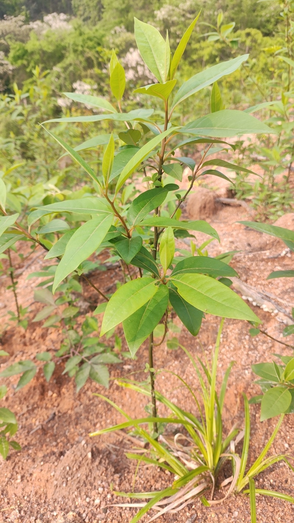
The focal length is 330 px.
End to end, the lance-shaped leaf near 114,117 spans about 12.9 cm.
